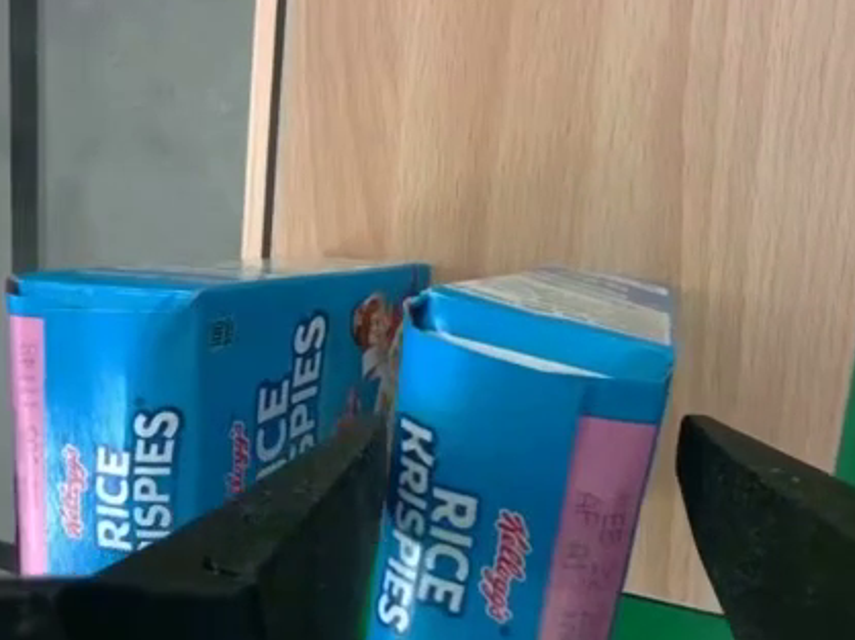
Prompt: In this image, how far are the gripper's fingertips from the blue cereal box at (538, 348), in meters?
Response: 0.025

